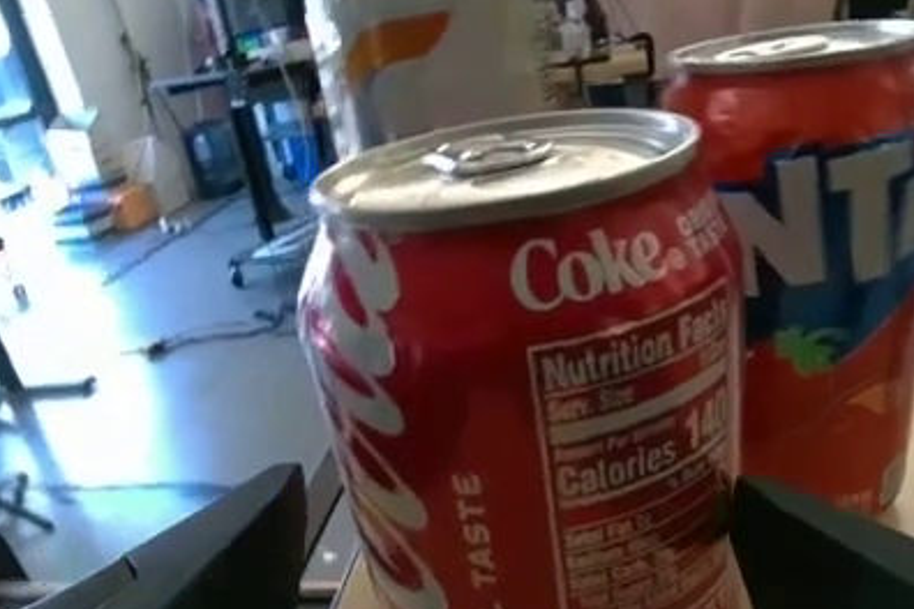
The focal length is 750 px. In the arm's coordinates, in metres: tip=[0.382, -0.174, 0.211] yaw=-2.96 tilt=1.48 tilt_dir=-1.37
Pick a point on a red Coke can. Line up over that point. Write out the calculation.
Red Coke can: at (520, 420)
Where the gripper would land: (537, 504)
Offset right in the image ≈ 0.001 m
Offset up in the image ≈ -0.015 m (measured in the arm's xy plane; from this camera angle, the point appears above the landing spot)
Image right, in the arm's axes = (cos(yaw), sin(yaw)) = (cos(-2.96), sin(-2.96)) = (-0.984, -0.181)
Image up, in the arm's axes = (-sin(yaw), cos(yaw)) = (0.181, -0.984)
Move = offset right × image right + offset up × image up = 0.001 × (-0.984, -0.181) + (-0.015) × (0.181, -0.984) = (-0.004, 0.015) m
Target = tip + move = (0.382, -0.174) + (-0.004, 0.015) = (0.378, -0.159) m
Distance to move = √((-0.004)² + 0.015²) = 0.016 m
Lined up before the move (within 0.02 m)? 0.016 < 0.02, so yes
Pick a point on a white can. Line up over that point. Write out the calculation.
White can: at (416, 51)
Where the gripper would land: (537, 504)
Offset right in the image ≈ -0.010 m
Offset up in the image ≈ 0.086 m
Image right, in the arm's axes = (cos(yaw), sin(yaw)) = (cos(-2.96), sin(-2.96)) = (-0.984, -0.181)
Image up, in the arm's axes = (-sin(yaw), cos(yaw)) = (0.181, -0.984)
Move = offset right × image right + offset up × image up = -0.010 × (-0.984, -0.181) + 0.086 × (0.181, -0.984) = (0.025, -0.083) m
Target = tip + move = (0.382, -0.174) + (0.025, -0.083) = (0.407, -0.257) m
Distance to move = √(0.025² + (-0.083)²) = 0.087 m
Lined up before the move (within 0.02 m)? 0.087 ≥ 0.02, so no
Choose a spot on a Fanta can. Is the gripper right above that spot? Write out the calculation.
Fanta can: at (822, 234)
Where the gripper would land: (537, 504)
Offset right in the image ≈ 0.068 m
Offset up in the image ≈ 0.064 m
Image right, in the arm's axes = (cos(yaw), sin(yaw)) = (cos(-2.96), sin(-2.96)) = (-0.984, -0.181)
Image up, in the arm's axes = (-sin(yaw), cos(yaw)) = (0.181, -0.984)
Move = offset right × image right + offset up × image up = 0.068 × (-0.984, -0.181) + 0.064 × (0.181, -0.984) = (-0.055, -0.075) m
Target = tip + move = (0.382, -0.174) + (-0.055, -0.075) = (0.327, -0.249) m
Distance to move = √((-0.055)² + (-0.075)²) = 0.093 m
Lined up (within 0.02 m)? 0.093 ≥ 0.02, so no
